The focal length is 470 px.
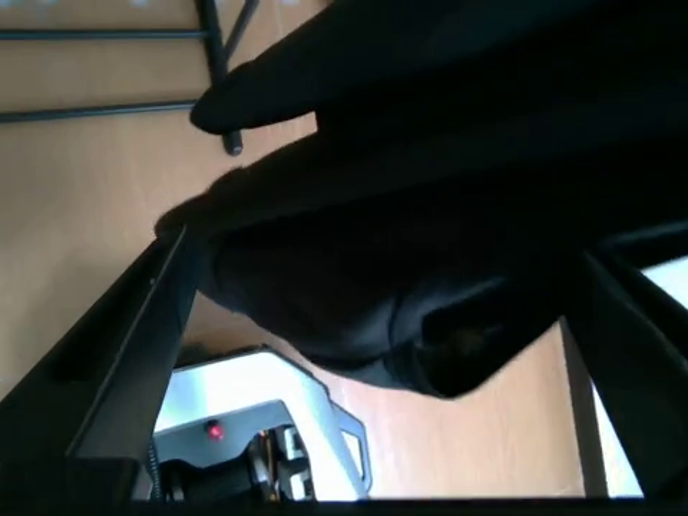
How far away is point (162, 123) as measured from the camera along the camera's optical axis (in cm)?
107.9

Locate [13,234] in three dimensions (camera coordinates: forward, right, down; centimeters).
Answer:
(94.2, -67.4, -4.9)

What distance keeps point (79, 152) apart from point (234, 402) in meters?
0.632

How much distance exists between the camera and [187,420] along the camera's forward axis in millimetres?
826

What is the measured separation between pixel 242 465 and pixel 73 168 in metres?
0.713

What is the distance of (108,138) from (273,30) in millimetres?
502

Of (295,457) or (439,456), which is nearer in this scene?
(295,457)

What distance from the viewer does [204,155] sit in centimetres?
111.7

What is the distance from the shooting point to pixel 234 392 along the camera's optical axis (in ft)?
2.815

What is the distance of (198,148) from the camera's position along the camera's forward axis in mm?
1111

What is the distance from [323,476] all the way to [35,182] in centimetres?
84.2

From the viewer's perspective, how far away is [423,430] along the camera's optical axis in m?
1.350

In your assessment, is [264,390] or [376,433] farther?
[376,433]

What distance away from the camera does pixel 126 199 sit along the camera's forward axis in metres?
1.038

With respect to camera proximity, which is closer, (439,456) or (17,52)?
(17,52)

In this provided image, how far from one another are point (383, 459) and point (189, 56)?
3.786ft

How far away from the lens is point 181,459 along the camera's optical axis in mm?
832

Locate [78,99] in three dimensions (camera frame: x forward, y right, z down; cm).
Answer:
(100.2, -57.6, -34.4)

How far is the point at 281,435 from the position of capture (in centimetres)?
97.9

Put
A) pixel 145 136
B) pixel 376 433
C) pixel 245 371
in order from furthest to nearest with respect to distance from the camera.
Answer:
pixel 376 433, pixel 145 136, pixel 245 371

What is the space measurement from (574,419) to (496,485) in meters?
0.390

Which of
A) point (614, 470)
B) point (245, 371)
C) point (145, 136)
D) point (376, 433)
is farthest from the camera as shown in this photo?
point (614, 470)

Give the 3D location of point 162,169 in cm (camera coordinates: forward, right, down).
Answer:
(107.5, -41.9, -20.4)
